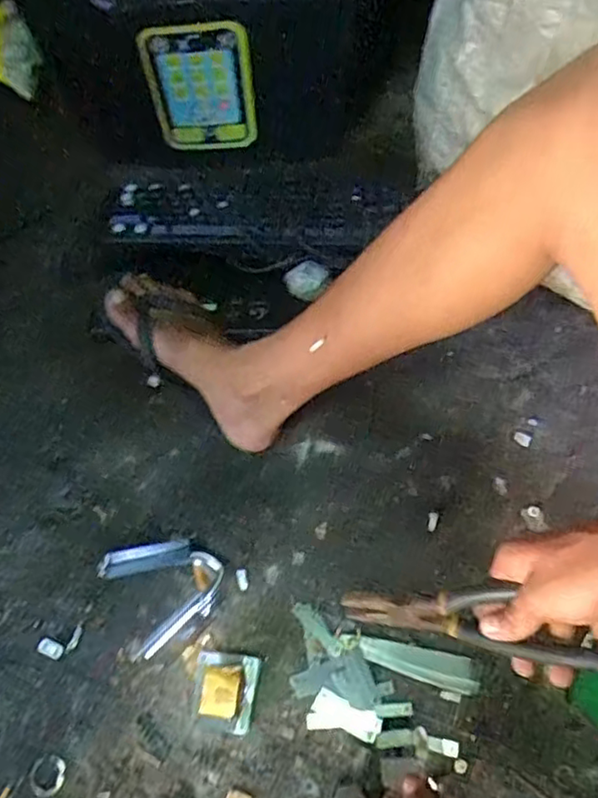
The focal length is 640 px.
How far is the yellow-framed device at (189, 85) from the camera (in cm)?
77.3
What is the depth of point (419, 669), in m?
0.625
